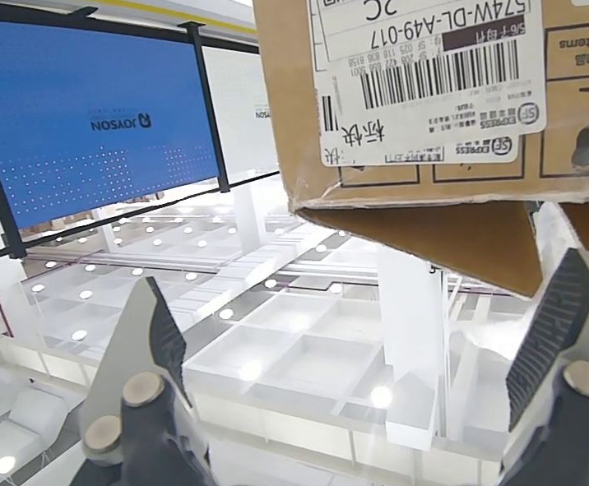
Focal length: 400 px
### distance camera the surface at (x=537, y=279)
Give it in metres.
Approximately 0.15 metres.

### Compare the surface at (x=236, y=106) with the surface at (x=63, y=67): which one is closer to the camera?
The surface at (x=63, y=67).

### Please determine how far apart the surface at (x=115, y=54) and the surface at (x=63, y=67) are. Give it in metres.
Approximately 0.25 metres.

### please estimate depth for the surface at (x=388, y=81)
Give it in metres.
Approximately 0.14 metres.

